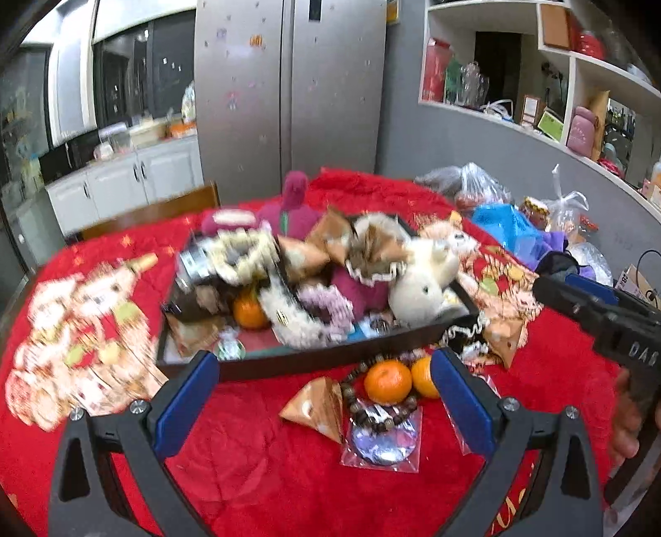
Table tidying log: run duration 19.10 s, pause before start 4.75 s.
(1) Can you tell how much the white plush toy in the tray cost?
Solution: No, the photo doesn't show that.
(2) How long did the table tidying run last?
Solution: 19.10 s
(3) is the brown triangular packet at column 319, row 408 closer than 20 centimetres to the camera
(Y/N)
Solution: Y
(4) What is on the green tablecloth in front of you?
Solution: The tablecloth is red, not green, and it holds a dark tray of plush toys, scrunchies and snacks, with oranges and other items beside it.
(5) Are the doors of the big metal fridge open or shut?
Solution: They are shut.
